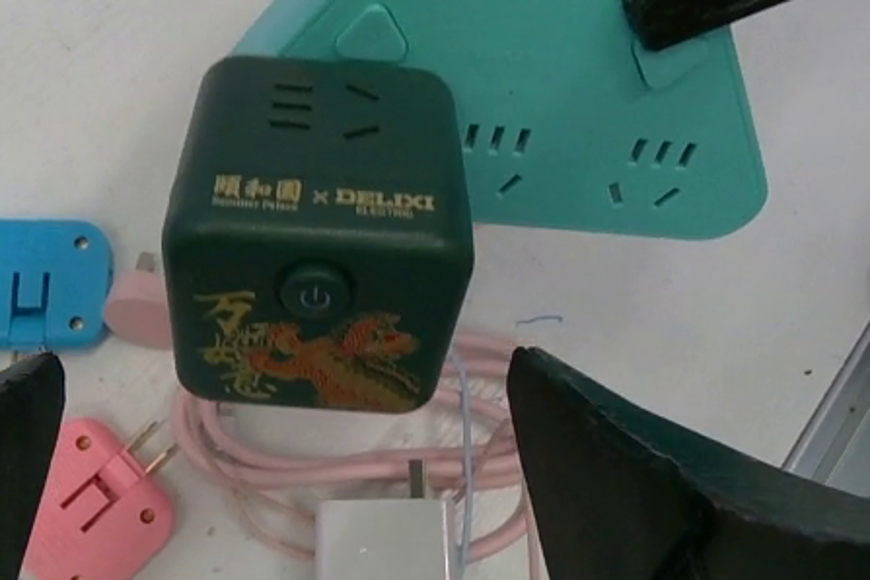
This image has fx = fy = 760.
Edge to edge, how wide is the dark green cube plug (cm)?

5.2

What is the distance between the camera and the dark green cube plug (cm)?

12.6

